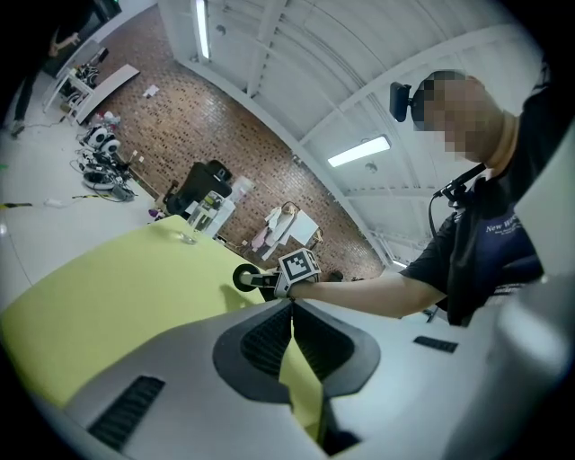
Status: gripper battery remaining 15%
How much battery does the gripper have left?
The gripper has 15% of its battery left.
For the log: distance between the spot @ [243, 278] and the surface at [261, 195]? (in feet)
~7.8 feet
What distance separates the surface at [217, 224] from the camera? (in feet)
~6.8 feet
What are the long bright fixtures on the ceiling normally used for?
Lighting the room
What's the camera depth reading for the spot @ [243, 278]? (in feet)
~1.1 feet
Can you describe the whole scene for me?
This is a tilted wide-angle view of an indoor workspace with a brick wall, a white ceiling and long bright lights. A person in a dark top, with a device strapped to their head, reaches an arm out over a yellow-green surface, and dark gripper jaws show in the foreground. Furniture and assorted equipment stand along the far wall and on the pale floor.
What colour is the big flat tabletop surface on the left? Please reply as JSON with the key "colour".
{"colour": "yellow-green"}
